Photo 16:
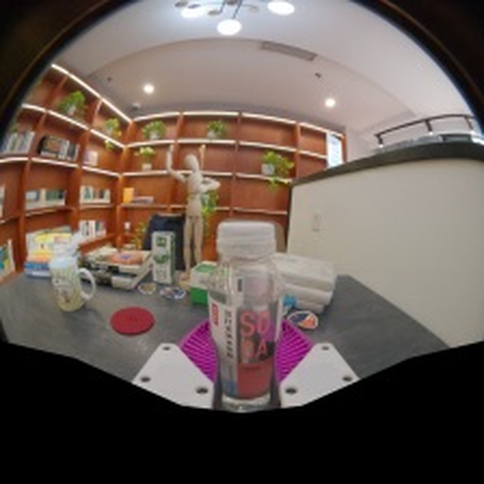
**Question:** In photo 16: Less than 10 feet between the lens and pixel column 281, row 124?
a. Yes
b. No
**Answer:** a.

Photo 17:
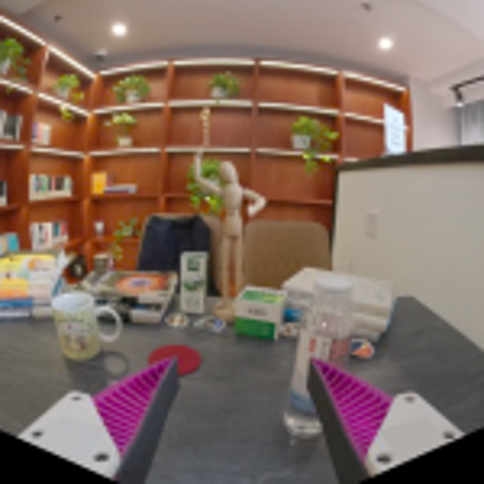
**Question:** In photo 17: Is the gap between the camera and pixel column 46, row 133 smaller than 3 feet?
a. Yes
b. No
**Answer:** b.

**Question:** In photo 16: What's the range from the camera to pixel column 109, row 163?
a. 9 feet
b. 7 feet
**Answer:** b.

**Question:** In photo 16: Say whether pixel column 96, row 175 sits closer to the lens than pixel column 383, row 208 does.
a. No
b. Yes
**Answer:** a.

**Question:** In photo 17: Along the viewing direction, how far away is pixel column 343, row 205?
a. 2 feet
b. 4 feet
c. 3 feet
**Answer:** b.

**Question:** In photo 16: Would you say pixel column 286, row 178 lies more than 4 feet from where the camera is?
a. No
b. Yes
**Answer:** b.

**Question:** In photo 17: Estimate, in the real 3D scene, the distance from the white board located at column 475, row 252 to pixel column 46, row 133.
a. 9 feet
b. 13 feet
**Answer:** a.

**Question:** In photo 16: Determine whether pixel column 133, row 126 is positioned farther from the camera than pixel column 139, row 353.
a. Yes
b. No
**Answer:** a.

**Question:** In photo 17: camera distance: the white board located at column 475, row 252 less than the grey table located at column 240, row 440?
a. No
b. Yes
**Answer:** a.

